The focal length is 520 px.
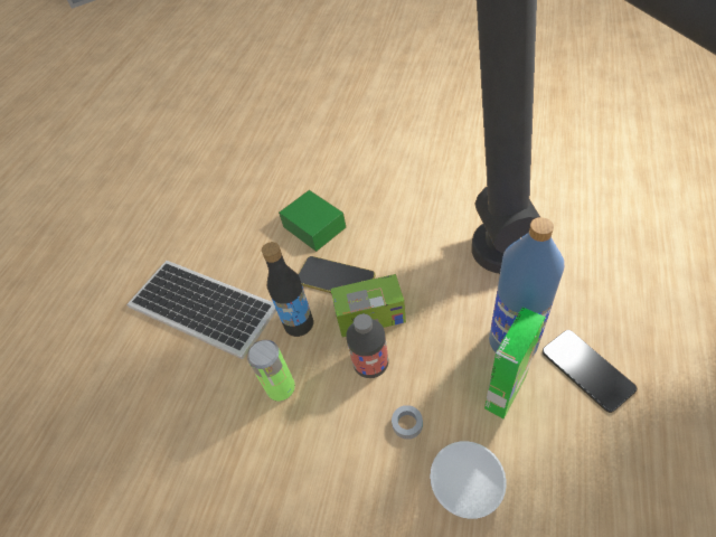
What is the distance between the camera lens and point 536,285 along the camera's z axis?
739 millimetres

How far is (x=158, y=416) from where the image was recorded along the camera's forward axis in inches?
36.71

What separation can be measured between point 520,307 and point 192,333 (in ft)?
2.04

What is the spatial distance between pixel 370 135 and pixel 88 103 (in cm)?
92.5

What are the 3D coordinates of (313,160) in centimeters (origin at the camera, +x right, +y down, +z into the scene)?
(-11.3, -27.7, 132.2)

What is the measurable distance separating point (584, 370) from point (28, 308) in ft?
3.73

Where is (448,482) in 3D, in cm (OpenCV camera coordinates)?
(14.0, 33.4, 80.5)

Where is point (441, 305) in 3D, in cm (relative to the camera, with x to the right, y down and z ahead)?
(16.3, 7.3, 101.0)

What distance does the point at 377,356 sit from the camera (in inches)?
34.54

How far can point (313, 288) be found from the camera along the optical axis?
1065 millimetres

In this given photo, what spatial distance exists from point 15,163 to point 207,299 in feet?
2.78

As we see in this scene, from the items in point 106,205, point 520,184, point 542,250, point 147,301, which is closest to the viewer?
point 542,250

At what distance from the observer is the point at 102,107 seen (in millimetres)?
1586

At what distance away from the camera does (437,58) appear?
154.6 centimetres

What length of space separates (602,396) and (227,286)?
73.6 cm

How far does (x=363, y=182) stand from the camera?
1250 mm

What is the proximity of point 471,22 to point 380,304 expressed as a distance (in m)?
1.16

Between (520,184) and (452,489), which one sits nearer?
(452,489)

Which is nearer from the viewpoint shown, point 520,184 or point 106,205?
point 520,184

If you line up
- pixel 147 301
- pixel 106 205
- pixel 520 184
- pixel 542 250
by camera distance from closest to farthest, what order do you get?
1. pixel 542 250
2. pixel 520 184
3. pixel 147 301
4. pixel 106 205

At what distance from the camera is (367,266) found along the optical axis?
3.576 feet

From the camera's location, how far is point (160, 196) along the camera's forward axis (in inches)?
51.29
